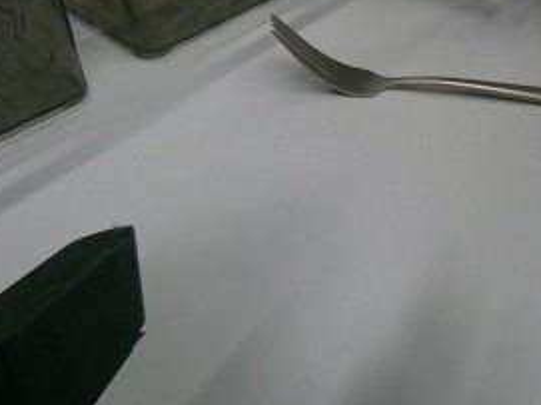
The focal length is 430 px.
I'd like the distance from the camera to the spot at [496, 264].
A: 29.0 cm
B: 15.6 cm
B
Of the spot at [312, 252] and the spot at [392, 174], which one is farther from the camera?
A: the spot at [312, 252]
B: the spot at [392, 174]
B
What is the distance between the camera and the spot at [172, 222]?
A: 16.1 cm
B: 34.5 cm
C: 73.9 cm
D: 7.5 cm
A
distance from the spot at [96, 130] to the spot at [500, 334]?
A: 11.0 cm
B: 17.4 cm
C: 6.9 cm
B
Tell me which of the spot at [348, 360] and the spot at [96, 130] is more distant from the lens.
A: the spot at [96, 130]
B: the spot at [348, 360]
A
